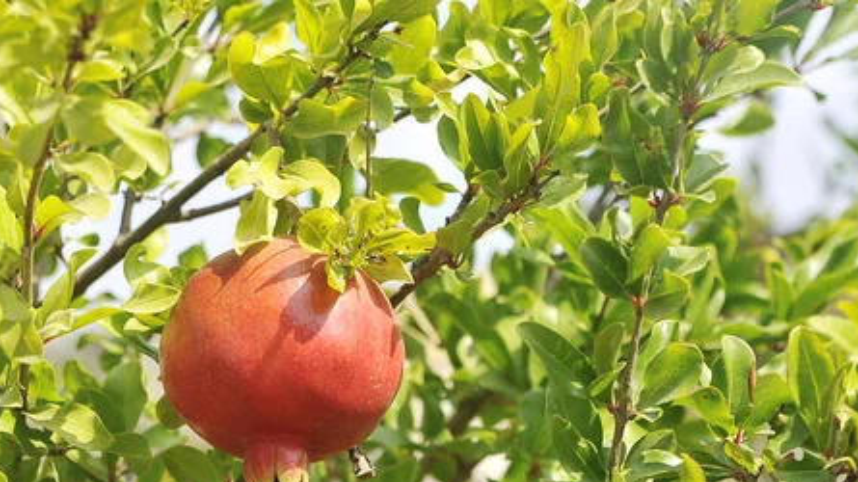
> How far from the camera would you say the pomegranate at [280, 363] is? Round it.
0.73 m
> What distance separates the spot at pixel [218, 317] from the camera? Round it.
0.74 m
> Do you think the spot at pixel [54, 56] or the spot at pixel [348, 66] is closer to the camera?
the spot at pixel [54, 56]
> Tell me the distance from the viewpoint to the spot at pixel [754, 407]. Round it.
0.80 m
